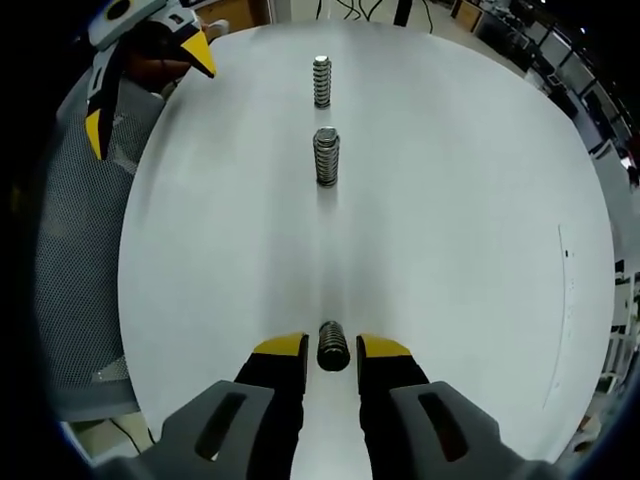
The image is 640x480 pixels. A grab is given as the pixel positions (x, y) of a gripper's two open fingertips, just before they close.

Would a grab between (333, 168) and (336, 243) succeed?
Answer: No

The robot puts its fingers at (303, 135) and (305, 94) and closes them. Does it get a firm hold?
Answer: No

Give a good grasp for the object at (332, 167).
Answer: [[293, 150], [361, 178]]

